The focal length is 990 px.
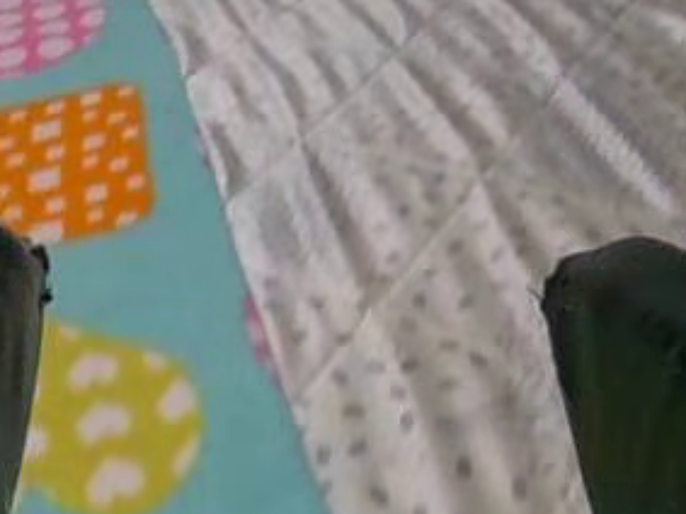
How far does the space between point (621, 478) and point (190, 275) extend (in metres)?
0.335

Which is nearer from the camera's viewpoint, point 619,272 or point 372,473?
point 619,272

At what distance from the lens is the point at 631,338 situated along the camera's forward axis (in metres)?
0.088

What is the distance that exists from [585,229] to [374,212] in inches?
3.48

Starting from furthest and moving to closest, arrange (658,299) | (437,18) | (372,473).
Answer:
(437,18)
(372,473)
(658,299)

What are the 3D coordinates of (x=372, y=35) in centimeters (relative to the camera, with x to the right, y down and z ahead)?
(1.6, -12.8, 57.3)

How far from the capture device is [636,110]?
495mm

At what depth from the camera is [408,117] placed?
0.502 m

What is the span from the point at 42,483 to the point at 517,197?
0.776 feet

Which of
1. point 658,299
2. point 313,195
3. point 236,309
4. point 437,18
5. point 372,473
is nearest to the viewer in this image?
point 658,299

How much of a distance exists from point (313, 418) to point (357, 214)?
0.119m

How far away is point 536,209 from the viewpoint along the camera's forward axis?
43.9 cm

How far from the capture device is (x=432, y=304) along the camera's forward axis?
39.8 centimetres

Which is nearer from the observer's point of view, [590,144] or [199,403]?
[199,403]

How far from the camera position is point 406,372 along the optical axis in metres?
0.371

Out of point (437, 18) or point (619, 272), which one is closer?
point (619, 272)

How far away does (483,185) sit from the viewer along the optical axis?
17.94 inches

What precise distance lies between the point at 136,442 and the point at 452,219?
172 millimetres

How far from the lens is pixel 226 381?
367 millimetres

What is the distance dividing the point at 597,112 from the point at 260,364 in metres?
0.225

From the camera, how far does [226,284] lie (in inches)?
16.08

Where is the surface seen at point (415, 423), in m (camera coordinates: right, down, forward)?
(0.024, 0.058, 0.352)

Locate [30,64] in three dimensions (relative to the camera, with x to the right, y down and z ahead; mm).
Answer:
(-187, -115, 571)
